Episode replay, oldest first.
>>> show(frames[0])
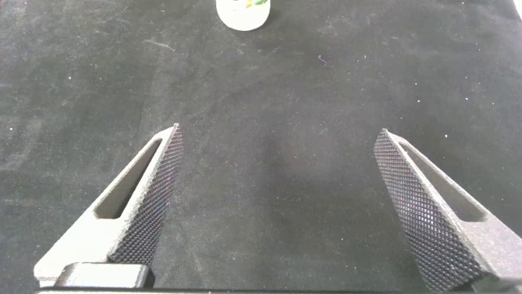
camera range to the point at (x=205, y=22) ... 25.7 centimetres.
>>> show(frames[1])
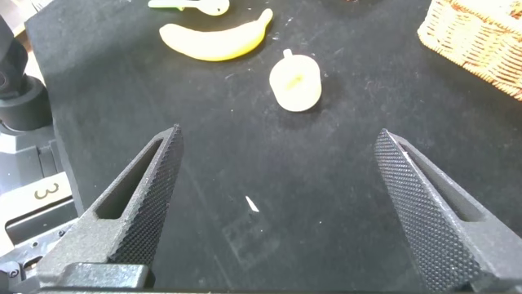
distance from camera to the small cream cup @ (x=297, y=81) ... 29.5 centimetres.
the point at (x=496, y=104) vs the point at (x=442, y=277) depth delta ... 17.2 centimetres.
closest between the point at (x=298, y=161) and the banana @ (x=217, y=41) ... The point at (x=298, y=161).
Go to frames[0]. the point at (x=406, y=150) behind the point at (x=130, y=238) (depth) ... 3.1 centimetres.
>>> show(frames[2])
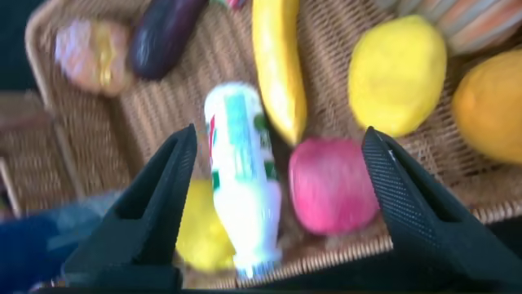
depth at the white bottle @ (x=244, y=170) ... 18.7 centimetres.
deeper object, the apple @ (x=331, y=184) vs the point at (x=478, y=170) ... The point at (x=478, y=170).
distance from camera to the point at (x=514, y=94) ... 14.4 centimetres.
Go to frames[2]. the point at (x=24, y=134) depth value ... 31.6 centimetres.
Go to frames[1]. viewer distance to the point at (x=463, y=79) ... 27.3 centimetres.
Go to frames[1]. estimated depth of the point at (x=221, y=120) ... 34.5 centimetres.
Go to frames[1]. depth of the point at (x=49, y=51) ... 53.5 centimetres.
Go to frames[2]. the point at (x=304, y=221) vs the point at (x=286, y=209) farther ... The point at (x=286, y=209).
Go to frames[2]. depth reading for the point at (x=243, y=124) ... 20.1 centimetres.
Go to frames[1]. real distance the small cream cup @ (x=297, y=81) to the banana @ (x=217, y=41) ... 14.5 centimetres.
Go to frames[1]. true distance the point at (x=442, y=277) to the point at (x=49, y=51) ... 70.5 centimetres.
